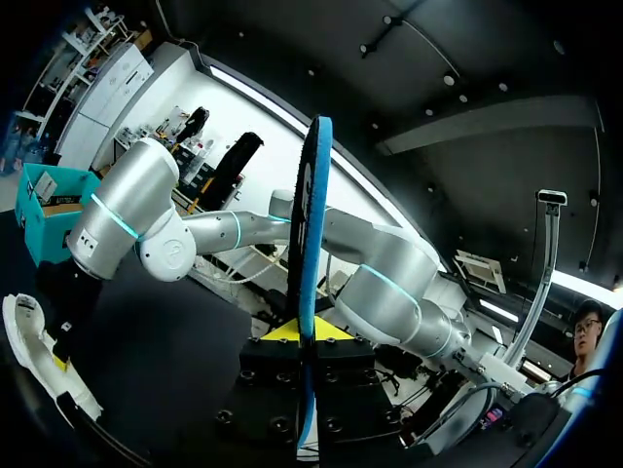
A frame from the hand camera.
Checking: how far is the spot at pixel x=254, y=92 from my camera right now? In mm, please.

Close to 2410 mm.

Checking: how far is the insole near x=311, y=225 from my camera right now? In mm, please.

Close to 86 mm.

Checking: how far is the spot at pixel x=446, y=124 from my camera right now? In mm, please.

Close to 1496 mm.

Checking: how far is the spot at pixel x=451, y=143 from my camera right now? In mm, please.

Close to 2051 mm.

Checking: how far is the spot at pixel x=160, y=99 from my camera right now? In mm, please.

Close to 2186 mm.

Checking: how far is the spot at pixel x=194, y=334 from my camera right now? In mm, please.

Close to 524 mm.

